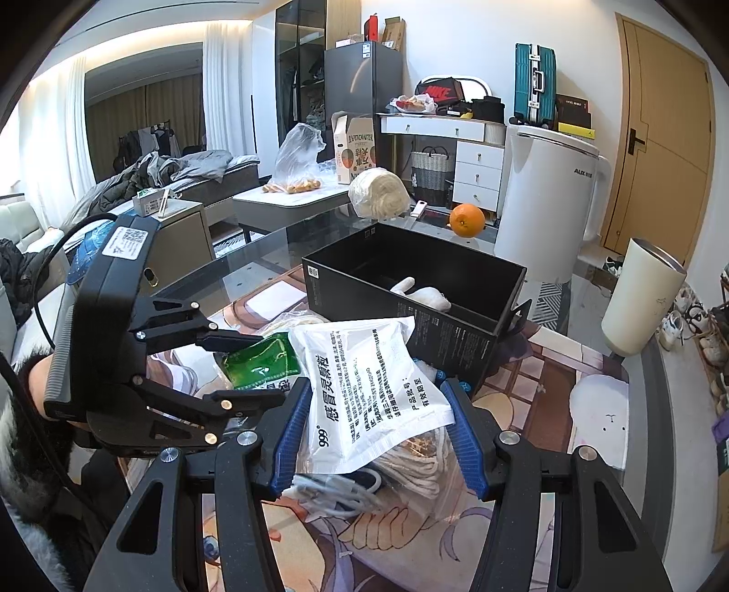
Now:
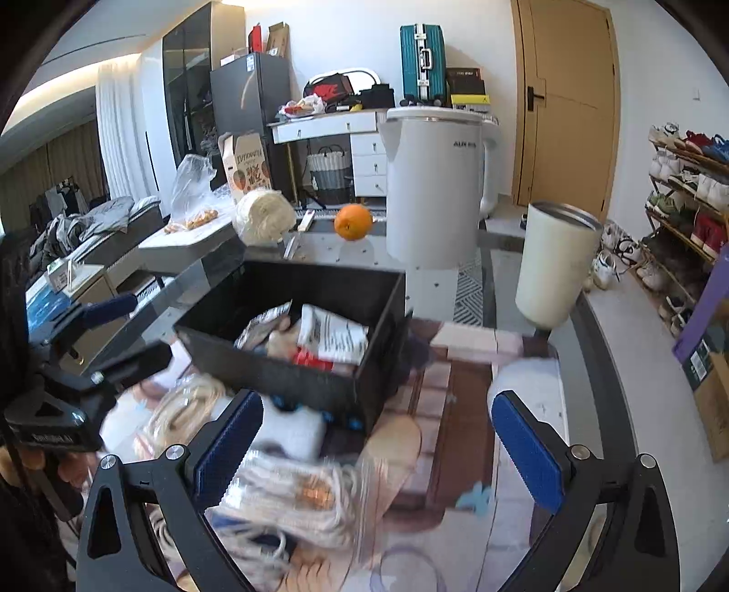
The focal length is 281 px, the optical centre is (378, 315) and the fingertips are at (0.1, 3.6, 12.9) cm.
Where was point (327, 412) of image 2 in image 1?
[440, 371]
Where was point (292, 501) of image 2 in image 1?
[397, 441]
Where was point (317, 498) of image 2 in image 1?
[422, 443]
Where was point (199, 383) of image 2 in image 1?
[310, 319]
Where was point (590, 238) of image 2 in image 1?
[678, 280]
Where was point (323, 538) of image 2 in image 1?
[416, 484]
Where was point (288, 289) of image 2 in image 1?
[414, 259]
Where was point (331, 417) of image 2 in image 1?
[443, 376]
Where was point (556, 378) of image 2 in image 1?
[624, 398]
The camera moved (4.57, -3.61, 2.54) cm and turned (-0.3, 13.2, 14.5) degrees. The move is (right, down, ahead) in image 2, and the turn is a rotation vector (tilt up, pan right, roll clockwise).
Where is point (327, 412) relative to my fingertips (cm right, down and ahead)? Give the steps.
Same point in image 1: (440, 371)
Lens distortion: too large to triangulate
Depth ≈ 18.5 cm
Right of the camera ≈ -3.5 cm
Down from the camera ≈ 6.8 cm
From the fingertips = (right, down, depth) - fingertips = (-3.5, 6.8, 18.5) - (0.1, 3.6, 12.9) = (-3.6, 3.2, 5.6) cm
Between the fingers? no
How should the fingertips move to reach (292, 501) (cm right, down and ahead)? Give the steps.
Same point in image 1: (397, 441)
Lens distortion: too large to triangulate
Depth ≈ 13.9 cm
Right of the camera ≈ -5.3 cm
Down from the camera ≈ 11.4 cm
From the fingertips = (right, down, depth) - fingertips = (-5.3, 11.4, 13.9) - (0.1, 3.6, 12.9) = (-5.4, 7.8, 1.0) cm
Between the fingers? no
